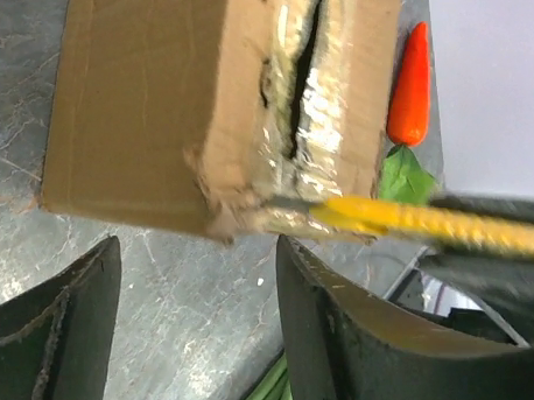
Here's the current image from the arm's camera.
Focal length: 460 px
Taking the yellow cutter handle as zero, is the gripper's sideways error toward the camera's left or right? Left
If this photo were flipped horizontally, which side would the yellow cutter handle be on, right or left? Left
